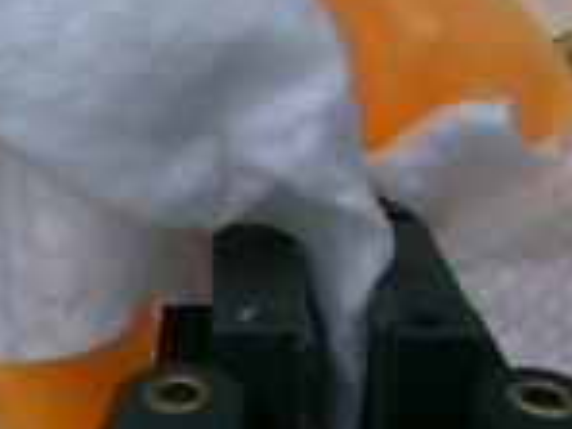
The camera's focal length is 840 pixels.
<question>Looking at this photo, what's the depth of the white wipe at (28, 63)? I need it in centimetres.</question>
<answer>7.5 centimeters from the camera.</answer>
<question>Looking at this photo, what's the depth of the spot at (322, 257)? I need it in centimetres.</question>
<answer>8.9 centimeters from the camera.</answer>
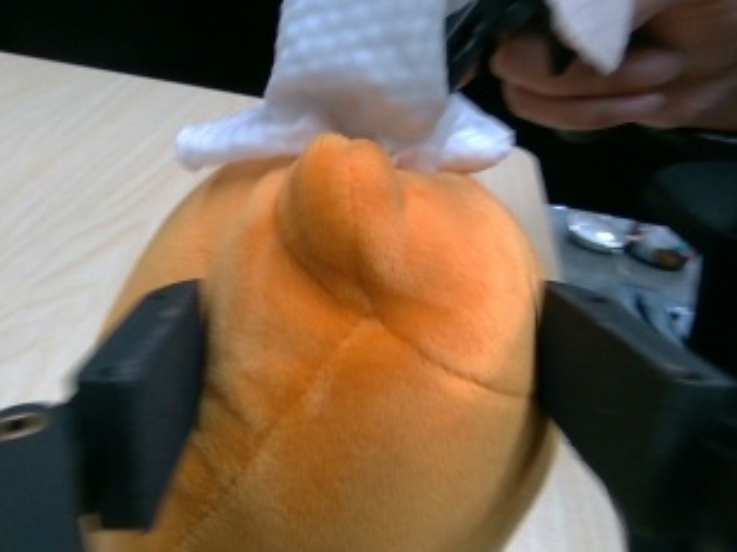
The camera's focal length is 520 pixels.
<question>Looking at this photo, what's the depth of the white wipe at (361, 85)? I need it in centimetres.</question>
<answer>9.9 centimeters from the camera.</answer>
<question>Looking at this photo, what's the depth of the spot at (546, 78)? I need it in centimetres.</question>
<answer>18.0 centimeters from the camera.</answer>
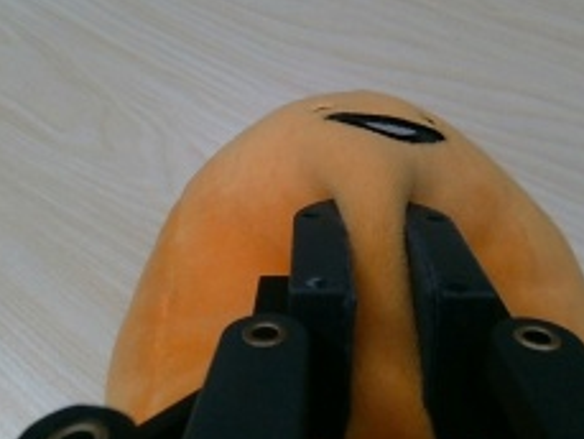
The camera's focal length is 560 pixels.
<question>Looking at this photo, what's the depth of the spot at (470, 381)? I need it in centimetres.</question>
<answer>7.7 centimeters from the camera.</answer>
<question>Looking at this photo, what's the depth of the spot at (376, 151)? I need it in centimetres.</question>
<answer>12.0 centimeters from the camera.</answer>
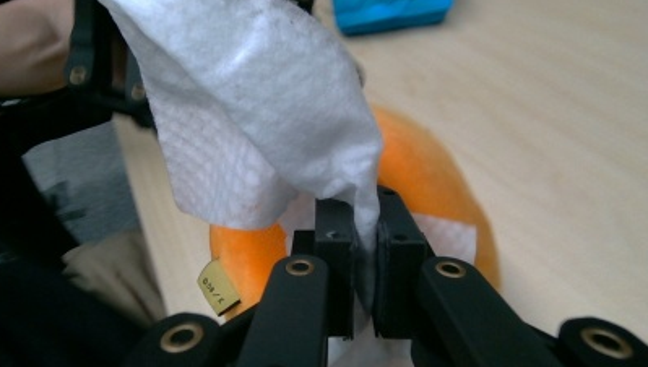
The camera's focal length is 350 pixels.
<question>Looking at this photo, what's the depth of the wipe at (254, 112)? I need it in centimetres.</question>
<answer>7.8 centimeters from the camera.</answer>
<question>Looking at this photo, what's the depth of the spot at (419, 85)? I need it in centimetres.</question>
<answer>30.0 centimeters from the camera.</answer>
